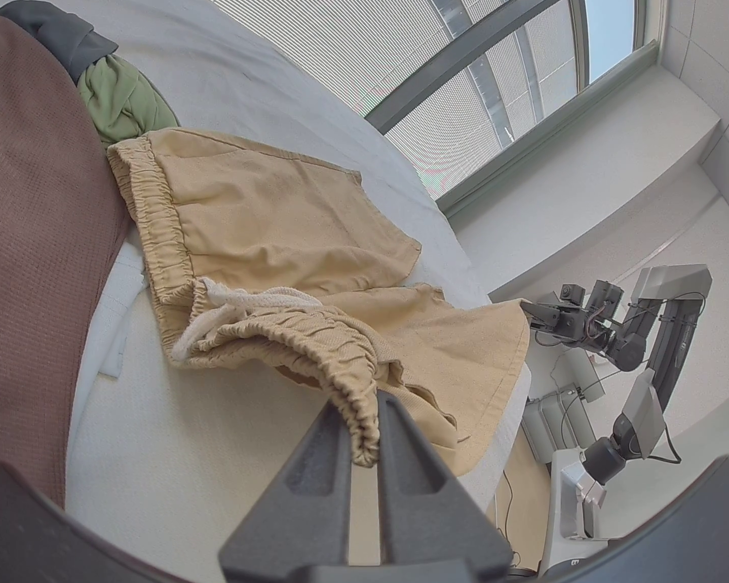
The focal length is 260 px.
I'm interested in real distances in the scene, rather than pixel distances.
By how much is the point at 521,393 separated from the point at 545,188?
1665mm

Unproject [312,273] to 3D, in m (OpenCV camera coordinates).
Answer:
(-0.052, -0.018, 0.259)

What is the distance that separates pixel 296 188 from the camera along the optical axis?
0.326m

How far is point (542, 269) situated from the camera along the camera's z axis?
1.938 metres

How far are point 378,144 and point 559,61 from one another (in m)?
1.590

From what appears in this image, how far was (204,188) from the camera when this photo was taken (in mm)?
173

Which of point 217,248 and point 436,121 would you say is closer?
point 217,248

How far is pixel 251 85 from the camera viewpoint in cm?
38.4

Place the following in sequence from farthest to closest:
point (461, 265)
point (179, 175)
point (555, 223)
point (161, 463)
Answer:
1. point (555, 223)
2. point (461, 265)
3. point (179, 175)
4. point (161, 463)

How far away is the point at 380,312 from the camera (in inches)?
12.53

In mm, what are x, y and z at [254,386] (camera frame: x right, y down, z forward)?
(-78, 69, 176)

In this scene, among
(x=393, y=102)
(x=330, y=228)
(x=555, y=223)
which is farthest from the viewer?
(x=555, y=223)

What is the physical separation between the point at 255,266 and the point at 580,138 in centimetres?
245.0

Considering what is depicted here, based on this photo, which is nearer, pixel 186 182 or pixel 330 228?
pixel 186 182

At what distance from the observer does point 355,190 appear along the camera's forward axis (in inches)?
19.53

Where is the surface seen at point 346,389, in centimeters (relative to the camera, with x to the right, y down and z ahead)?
(-0.5, 2.9, 7.7)

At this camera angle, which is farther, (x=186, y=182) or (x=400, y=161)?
(x=400, y=161)

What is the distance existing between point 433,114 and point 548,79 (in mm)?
997

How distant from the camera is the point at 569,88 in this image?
4.404ft

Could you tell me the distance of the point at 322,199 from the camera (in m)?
0.367

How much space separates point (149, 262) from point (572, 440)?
2.830m

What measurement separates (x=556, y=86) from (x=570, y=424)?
270.6 cm

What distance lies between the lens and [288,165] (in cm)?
33.2
